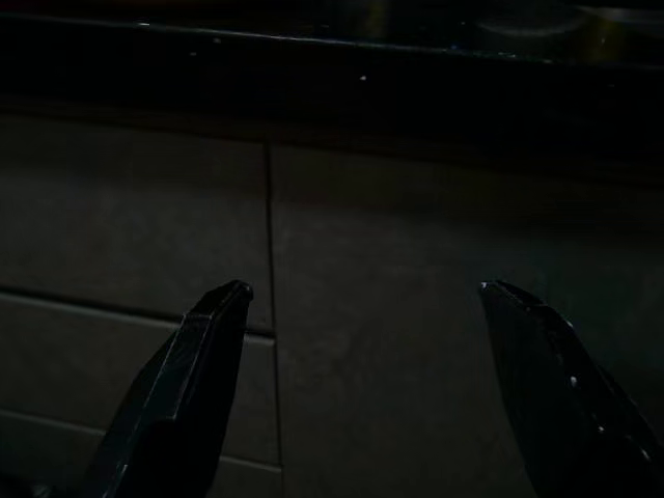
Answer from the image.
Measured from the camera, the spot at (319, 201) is twenty-eight centimetres away.
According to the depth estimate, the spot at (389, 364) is thirty-six centimetres from the camera.
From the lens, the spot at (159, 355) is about eight centimetres away.
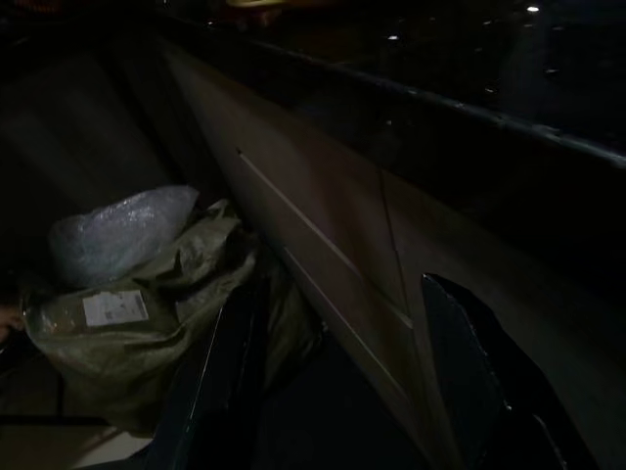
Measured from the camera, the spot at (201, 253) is eighty-six centimetres away.
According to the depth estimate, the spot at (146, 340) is seventy-six centimetres from the camera.
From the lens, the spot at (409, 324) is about thirty-six centimetres away.
